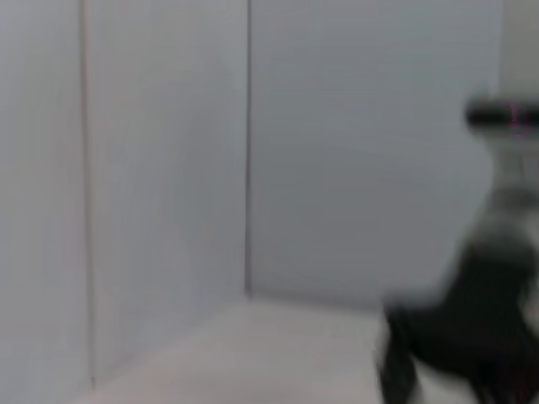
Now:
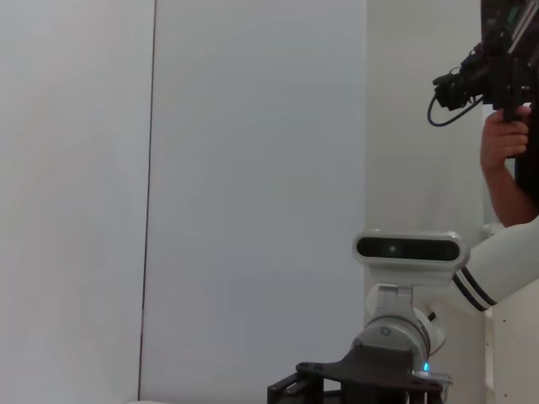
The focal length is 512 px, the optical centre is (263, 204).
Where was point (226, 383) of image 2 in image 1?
[334, 254]
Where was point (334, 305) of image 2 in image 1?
[457, 178]
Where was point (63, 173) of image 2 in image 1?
[167, 27]
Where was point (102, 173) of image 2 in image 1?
[204, 29]
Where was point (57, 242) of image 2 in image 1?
[166, 106]
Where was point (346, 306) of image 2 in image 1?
[471, 179]
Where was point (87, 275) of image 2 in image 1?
[195, 142]
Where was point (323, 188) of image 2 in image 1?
[454, 41]
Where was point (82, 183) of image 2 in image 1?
[186, 40]
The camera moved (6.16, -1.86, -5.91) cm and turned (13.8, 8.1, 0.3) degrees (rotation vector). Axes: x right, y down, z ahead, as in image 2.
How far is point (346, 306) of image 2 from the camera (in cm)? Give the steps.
Match in image 1: (471, 179)
Lens distortion: small
Without the rotation = (471, 179) rotated by (-13.8, -8.1, -0.3) degrees = (393, 301)
Parallax in x = 393 - 346 = 47 px
Pixels from centre = 393 - 263 = 130 px
Depth = (focal length * move right - pixels from centre * move ahead) / parallax = (512 * 6.16 - 130 * (-5.91)) / 47 = (3153.92 - (-768.3)) / 47 = 3922.22 / 47 = 83.5 cm
